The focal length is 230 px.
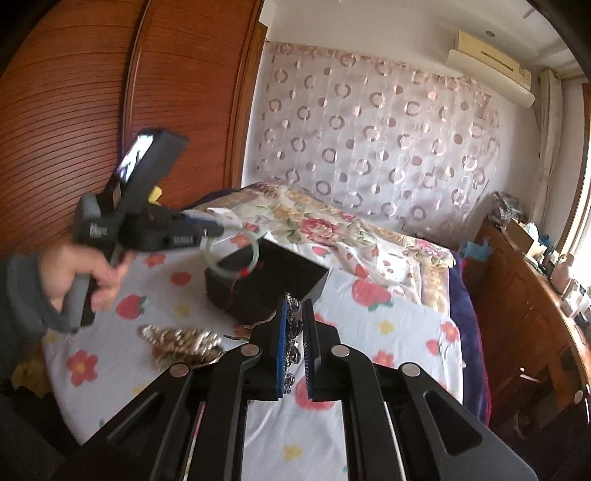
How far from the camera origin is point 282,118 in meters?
1.910

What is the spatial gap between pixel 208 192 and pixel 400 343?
1248 millimetres

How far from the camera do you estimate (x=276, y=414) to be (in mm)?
187

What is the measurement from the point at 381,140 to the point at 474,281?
1378 mm

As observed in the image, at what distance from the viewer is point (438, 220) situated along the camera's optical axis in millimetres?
1729

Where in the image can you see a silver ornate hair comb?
[292, 326]

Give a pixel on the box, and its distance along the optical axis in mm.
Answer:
(288, 281), 354 mm

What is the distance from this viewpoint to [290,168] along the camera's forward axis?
2.115 m

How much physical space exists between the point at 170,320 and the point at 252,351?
9.39 inches

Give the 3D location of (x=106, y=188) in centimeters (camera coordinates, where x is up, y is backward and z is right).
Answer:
(5.1, -13.8, -15.8)

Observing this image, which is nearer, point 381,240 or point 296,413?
point 296,413

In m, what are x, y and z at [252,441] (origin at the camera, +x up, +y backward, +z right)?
(-0.183, -0.157, -0.040)

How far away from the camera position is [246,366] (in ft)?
0.237

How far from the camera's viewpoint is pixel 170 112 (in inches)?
29.54

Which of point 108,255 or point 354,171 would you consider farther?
point 354,171

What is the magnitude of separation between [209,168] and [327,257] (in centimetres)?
81.7

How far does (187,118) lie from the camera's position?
0.854 meters

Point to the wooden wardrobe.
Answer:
(111,111)

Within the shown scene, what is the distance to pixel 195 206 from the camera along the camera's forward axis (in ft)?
3.573

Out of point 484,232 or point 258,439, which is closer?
point 258,439
